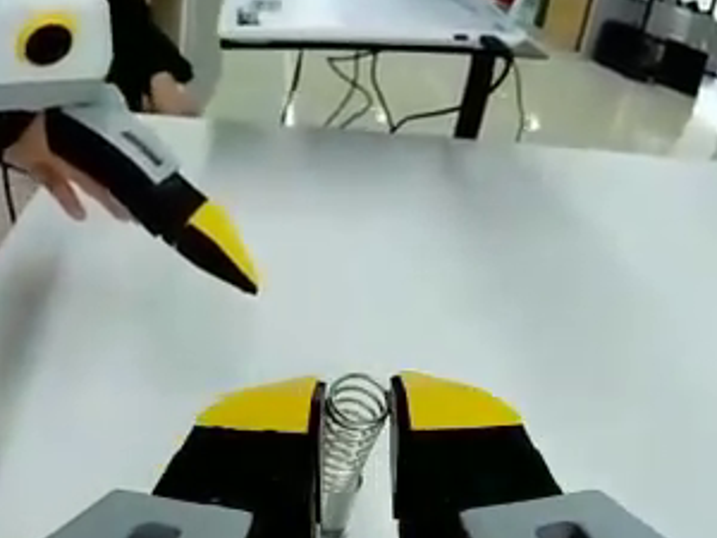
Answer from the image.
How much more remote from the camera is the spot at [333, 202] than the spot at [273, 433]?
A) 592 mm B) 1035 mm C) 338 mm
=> C)
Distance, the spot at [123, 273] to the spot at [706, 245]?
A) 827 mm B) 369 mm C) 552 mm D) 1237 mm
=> C)
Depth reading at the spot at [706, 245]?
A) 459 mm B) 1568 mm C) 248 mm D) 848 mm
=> A)
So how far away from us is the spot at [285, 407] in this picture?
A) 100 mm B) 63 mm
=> A)
